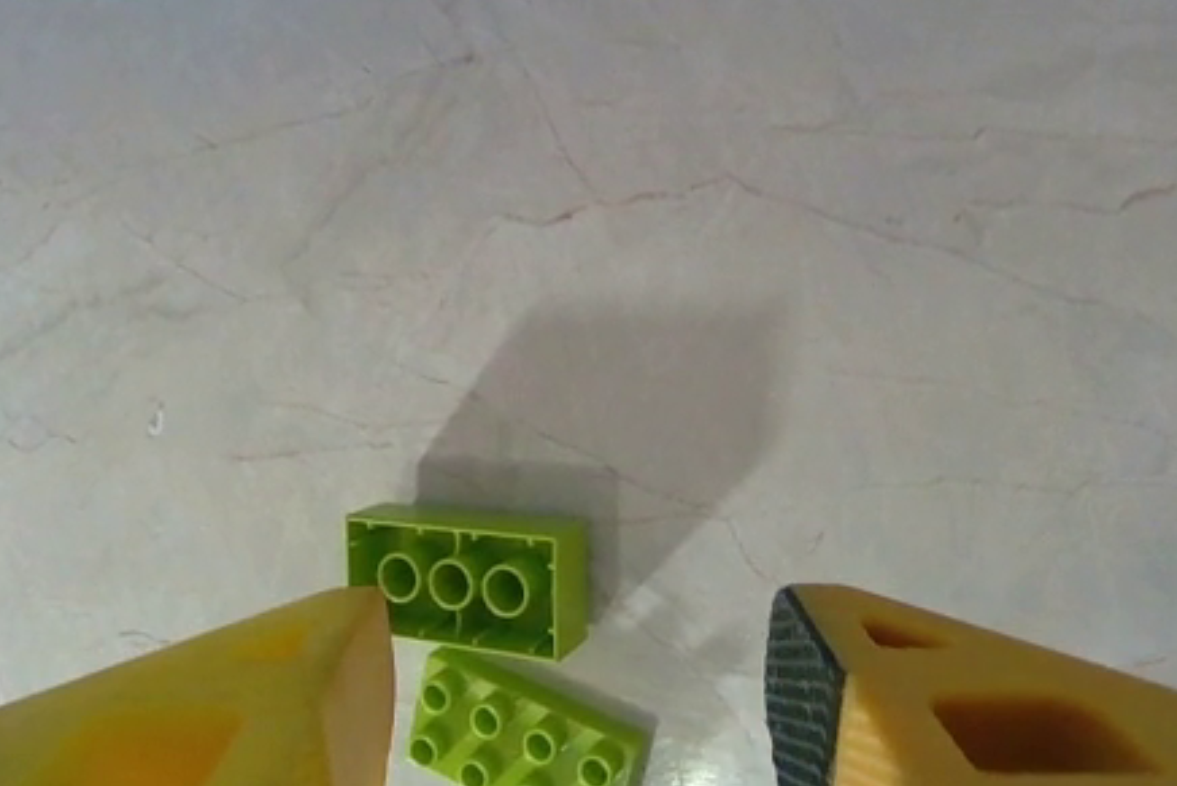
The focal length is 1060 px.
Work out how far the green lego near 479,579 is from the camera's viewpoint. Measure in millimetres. 274 mm
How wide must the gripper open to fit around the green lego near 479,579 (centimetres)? 3.4 cm
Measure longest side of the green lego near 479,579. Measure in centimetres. 6.6 cm
